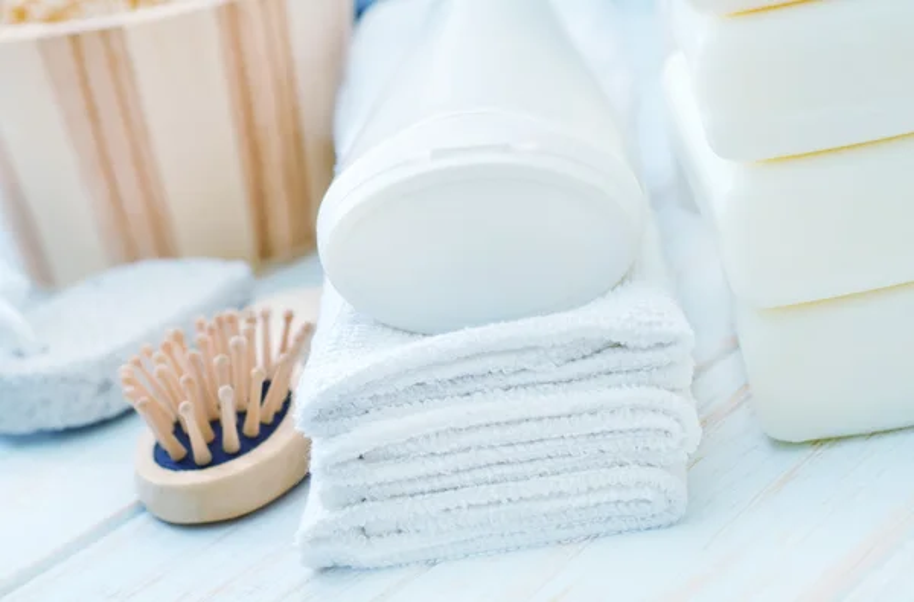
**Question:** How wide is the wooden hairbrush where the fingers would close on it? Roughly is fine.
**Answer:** 5 cm

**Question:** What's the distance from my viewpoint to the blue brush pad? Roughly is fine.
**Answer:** 37 cm

